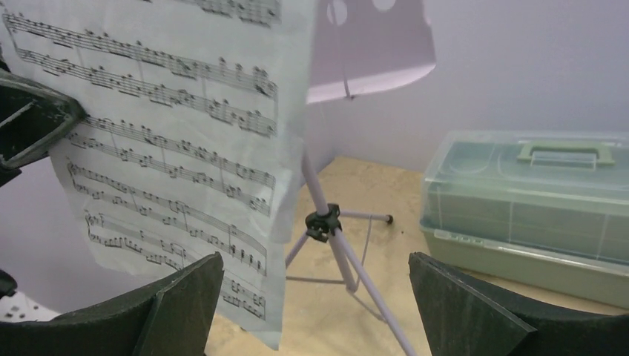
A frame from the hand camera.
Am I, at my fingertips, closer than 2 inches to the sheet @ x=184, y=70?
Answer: no
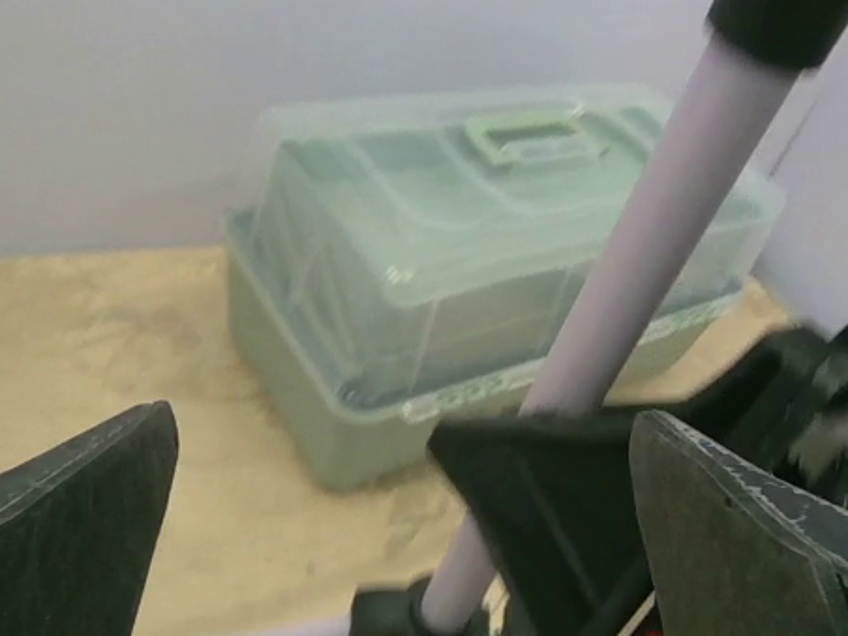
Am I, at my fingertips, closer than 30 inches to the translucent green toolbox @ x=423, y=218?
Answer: yes
